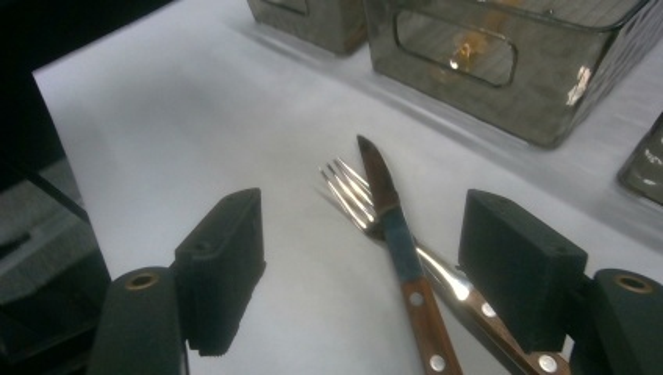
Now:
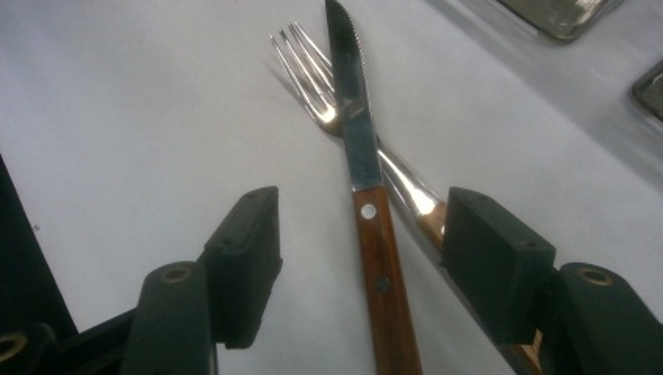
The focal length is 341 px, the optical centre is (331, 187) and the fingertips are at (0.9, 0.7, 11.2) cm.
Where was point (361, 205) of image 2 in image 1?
[409, 294]
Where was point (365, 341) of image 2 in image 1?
out of view
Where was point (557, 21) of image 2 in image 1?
[540, 133]
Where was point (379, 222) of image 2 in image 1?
[427, 308]
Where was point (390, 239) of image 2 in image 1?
[438, 322]
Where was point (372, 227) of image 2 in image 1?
[422, 312]
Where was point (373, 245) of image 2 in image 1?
[424, 327]
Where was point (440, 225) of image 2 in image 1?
[479, 305]
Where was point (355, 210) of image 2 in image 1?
[405, 299]
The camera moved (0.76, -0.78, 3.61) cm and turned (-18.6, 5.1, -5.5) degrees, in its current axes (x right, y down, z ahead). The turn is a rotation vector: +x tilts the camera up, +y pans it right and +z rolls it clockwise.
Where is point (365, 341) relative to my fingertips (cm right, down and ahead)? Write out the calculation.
In image 1: out of view, so can't triangulate
Depth ≈ 12.7 cm
Right of the camera = (x - centre x) * depth / focal length = (365 - 331) * 12.7 / 341 = 1.3 cm
Down from the camera = (y - centre y) * depth / focal length = (341 - 187) * 12.7 / 341 = 5.7 cm
Offset = (right, down, depth) - fingertips = (1.3, 5.7, 12.7) - (0.9, 0.7, 11.2) = (0.4, 5.0, 1.5) cm
Between the fingers? no
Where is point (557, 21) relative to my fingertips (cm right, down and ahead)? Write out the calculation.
In image 1: (540, 133)
Lens distortion: small
With the camera's turn undone = (540, 133) rotated by (18.6, -5.1, 5.5) degrees = (528, 36)
Disparity in x = 528 - 557 = -29 px
Pixels from centre = 528 - 331 = 197 px
Depth = (focal length * move right - pixels from centre * move ahead) / disparity = (341 * 0.76 - 197 * 3.61) / (-29) = (259.16 - 711.17) / (-29) = -452.01 / (-29) = 15.6 cm
Right of the camera ≈ 10.5 cm
Down from the camera ≈ -7.7 cm
Offset = (right, down, depth) - fingertips = (10.5, -7.7, 15.6) - (0.9, 0.7, 11.2) = (9.6, -8.4, 4.4) cm
Between the fingers? no
